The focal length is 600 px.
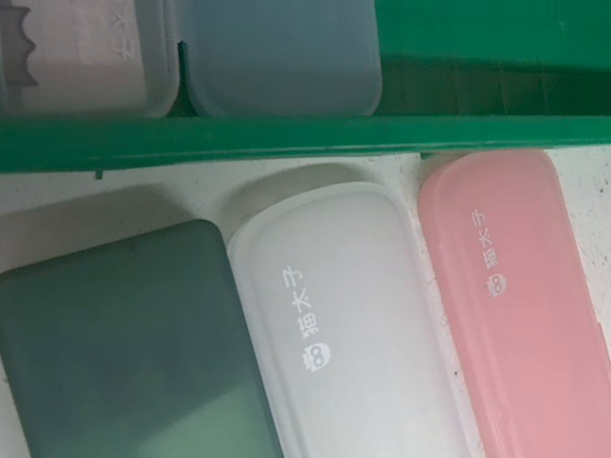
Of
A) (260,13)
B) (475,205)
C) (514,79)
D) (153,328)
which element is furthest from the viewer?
(514,79)

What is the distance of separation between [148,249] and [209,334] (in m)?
0.03

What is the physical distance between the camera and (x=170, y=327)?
0.709ft

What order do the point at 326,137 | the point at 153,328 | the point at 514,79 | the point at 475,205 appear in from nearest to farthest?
the point at 326,137, the point at 153,328, the point at 475,205, the point at 514,79

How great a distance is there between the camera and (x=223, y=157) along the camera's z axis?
0.19 meters

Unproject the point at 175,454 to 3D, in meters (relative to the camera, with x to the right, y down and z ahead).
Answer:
(-0.038, 0.068, 0.215)

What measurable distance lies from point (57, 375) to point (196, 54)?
0.11m

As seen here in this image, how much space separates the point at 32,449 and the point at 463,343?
0.515 ft

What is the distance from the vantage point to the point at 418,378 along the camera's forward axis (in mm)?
249

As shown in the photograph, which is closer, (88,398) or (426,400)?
(88,398)

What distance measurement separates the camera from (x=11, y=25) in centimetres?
21.1

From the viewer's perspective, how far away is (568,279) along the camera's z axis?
27.2 cm

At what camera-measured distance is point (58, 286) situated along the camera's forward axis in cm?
20.8

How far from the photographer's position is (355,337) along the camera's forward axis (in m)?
0.24

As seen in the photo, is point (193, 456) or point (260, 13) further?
point (260, 13)

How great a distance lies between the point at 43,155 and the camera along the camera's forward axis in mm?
171

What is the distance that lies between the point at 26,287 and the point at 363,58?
0.14 meters

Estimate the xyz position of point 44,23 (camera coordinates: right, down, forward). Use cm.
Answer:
(-7.7, -6.1, 21.3)

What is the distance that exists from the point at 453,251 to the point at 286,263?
0.07 metres

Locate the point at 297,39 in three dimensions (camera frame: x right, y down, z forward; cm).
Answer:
(-0.1, -7.0, 24.1)

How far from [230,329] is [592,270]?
19.4cm

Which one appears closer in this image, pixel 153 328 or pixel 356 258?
pixel 153 328

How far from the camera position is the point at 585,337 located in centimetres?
27.2
